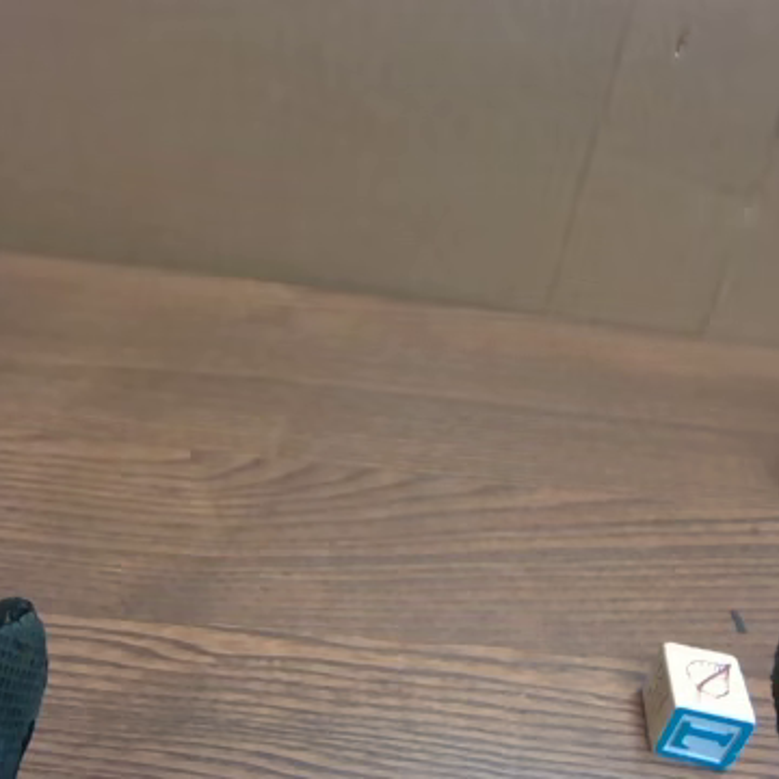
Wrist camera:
| lateral move to align with the white block at [697, 710] | Right by 0.110m. |
| the white block at [697, 710] distance along gripper axis | 0.109m. |
| the white block at [697, 710] vertical offset from gripper line, end-effector frame | Down by 0.147m. |
